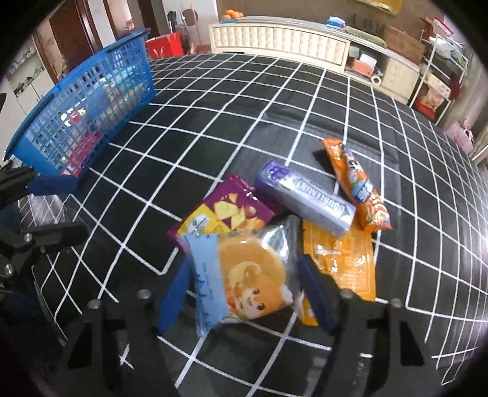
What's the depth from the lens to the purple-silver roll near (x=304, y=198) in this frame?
0.127 metres
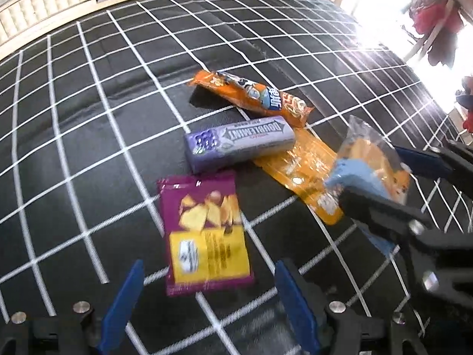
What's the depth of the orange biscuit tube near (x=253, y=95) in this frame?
0.171 metres
